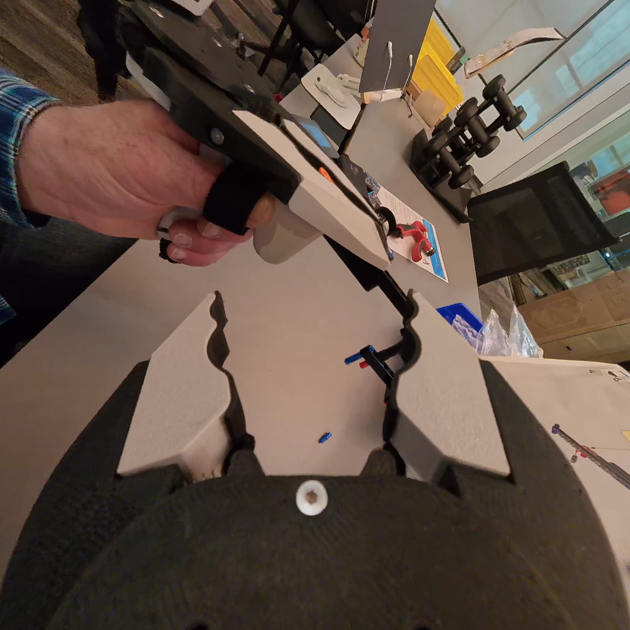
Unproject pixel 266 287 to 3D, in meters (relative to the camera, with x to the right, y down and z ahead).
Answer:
(-0.064, -0.037, 0.352)

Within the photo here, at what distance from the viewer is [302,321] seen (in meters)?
0.36

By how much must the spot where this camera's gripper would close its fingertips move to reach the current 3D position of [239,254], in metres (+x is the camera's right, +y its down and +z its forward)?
(-0.100, -0.065, 0.194)

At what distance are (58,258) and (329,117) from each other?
0.68m

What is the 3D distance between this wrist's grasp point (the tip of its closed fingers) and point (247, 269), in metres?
0.22

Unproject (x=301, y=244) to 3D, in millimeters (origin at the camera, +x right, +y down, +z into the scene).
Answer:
(-8, -40, 148)

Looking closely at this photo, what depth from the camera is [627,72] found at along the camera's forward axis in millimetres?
3210

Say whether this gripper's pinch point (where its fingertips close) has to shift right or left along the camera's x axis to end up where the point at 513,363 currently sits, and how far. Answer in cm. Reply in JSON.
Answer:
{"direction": "right", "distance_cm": 25.5}

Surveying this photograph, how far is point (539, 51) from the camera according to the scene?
10.826 feet

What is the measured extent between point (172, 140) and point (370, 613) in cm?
17.9

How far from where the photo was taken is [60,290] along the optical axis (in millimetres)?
286

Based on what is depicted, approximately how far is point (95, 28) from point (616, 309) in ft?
11.82

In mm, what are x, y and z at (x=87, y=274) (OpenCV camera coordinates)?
(-261, -47, 303)

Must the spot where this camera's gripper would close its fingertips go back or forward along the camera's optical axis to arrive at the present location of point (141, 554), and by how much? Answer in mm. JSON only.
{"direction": "back", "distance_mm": 110}

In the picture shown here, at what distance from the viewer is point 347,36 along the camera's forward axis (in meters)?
1.70

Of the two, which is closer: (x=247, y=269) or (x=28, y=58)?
(x=247, y=269)

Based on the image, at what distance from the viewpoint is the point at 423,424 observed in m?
0.07

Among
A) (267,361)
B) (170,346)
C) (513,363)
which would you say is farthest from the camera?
(513,363)

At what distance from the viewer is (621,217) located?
396.8 cm

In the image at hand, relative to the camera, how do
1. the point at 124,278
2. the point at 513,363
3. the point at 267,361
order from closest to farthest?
the point at 124,278, the point at 267,361, the point at 513,363

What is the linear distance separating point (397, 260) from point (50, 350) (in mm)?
588

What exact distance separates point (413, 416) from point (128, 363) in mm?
251

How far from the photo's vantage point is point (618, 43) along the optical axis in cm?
311.9

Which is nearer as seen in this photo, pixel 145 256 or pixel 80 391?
pixel 80 391

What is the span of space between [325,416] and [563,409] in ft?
0.84

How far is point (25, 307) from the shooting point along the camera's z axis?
0.27 meters

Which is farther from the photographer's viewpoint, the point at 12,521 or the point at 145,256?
the point at 145,256
